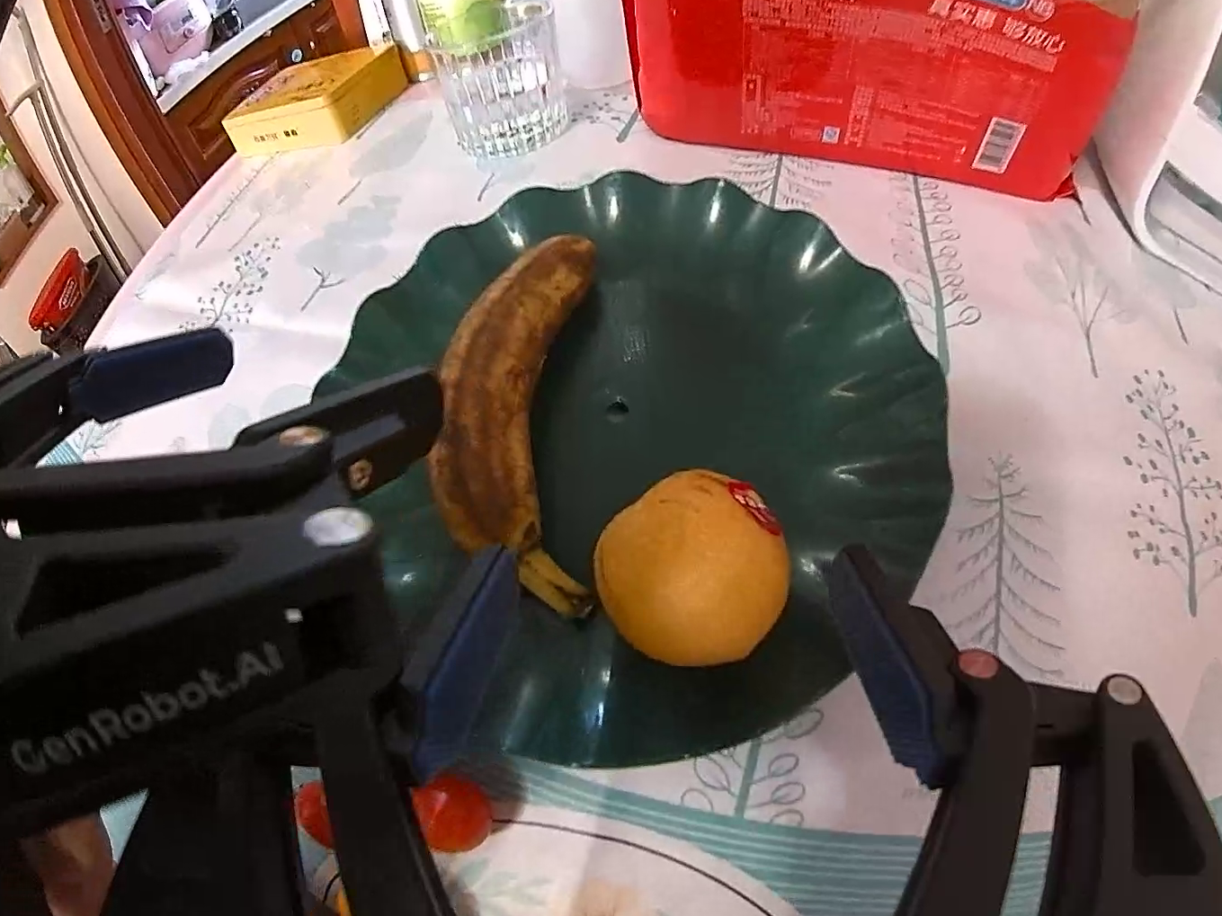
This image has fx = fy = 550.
**the small yellow fruit at (694, 565), width
In cm, please. Tell me briefly.**
About 5.1 cm across.

**How far into the scene is the dark green scalloped plate at (728, 342), counting from the camera in cm? Tell me briefly.**
21.8 cm or so.

**Report the depth value at the small yellow fruit at (694, 565). In cm, please. Tell me briefly.**
Close to 13.0 cm.

